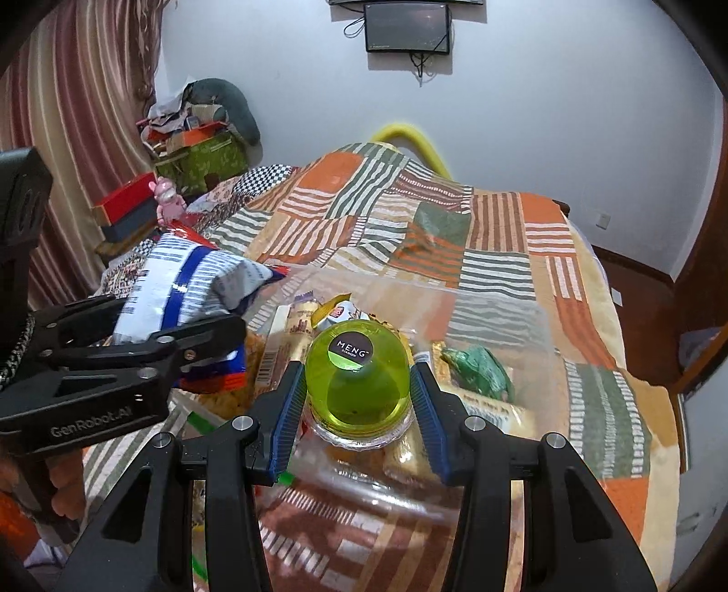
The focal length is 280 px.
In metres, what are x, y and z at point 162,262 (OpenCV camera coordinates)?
(-0.104, -0.022, 0.125)

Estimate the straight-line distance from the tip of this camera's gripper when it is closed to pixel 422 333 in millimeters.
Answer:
155

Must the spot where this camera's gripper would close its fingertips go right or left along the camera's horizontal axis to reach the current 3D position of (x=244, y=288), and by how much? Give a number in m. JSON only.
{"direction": "left", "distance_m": 0.062}

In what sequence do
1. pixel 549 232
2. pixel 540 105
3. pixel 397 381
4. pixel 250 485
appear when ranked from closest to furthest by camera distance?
pixel 250 485
pixel 397 381
pixel 549 232
pixel 540 105

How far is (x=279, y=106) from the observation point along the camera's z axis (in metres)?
1.31

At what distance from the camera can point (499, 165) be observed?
3.972ft

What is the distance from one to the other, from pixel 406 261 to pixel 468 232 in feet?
0.53

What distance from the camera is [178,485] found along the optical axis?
0.178ft

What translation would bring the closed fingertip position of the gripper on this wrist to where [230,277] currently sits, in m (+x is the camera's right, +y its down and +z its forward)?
(-0.065, -0.049, 0.004)

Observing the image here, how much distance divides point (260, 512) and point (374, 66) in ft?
5.24

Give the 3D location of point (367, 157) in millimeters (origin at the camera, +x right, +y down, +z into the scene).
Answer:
(32, -390, 689)

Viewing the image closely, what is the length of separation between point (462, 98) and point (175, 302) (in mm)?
1478

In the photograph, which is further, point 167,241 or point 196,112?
point 196,112

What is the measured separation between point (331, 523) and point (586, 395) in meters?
0.23

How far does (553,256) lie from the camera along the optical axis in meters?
0.41

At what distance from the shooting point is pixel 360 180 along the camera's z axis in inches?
24.92

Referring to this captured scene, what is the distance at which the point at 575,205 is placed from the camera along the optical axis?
1159 mm

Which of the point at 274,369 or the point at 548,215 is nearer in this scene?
the point at 274,369

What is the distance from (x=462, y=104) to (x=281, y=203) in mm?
1109

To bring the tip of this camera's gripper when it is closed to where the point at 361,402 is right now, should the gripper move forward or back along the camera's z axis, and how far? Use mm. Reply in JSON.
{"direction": "back", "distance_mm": 24}

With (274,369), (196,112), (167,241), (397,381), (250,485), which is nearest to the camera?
(250,485)

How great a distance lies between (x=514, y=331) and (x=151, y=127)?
202.1 cm

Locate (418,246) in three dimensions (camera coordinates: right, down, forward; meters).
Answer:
(0.109, -0.098, 0.474)

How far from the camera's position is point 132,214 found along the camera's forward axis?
78.9cm

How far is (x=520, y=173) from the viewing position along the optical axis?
119.1cm

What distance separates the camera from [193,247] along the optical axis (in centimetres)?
13.6
